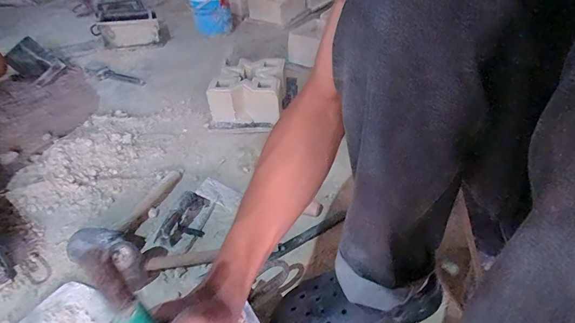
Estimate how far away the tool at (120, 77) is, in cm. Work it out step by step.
Opposite edges: (95, 75), (145, 81)
Physical span across the line of sight ≈ 17.9 cm
Span in the image = √((145 - 95)² + (81 - 75)²) = 50 px
Focal length ≈ 340 px
Distance = focal length · physical span / span in the image = 340 · 17.9 / 50 = 121.7 cm
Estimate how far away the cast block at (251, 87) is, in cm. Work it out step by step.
Opposite edges: (206, 91), (285, 91)
Physical span across the line of sight ≈ 24.1 cm
Span in the image = 285 - 206 = 79 px
Distance = focal length · physical span / span in the image = 340 · 24.1 / 79 = 103.7 cm
